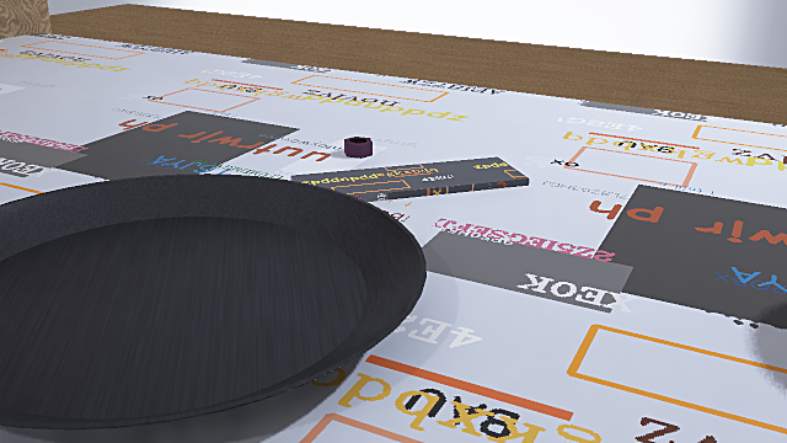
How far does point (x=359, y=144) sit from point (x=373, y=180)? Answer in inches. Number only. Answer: 1.6
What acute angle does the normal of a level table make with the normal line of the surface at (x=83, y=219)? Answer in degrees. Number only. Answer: 31
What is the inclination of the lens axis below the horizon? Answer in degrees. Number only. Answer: 22
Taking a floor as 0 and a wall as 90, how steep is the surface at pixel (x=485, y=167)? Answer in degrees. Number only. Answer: 0
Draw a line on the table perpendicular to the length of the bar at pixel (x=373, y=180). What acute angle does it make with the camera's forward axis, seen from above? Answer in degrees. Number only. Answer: 19
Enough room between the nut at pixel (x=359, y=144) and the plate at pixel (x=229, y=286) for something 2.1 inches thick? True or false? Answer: true
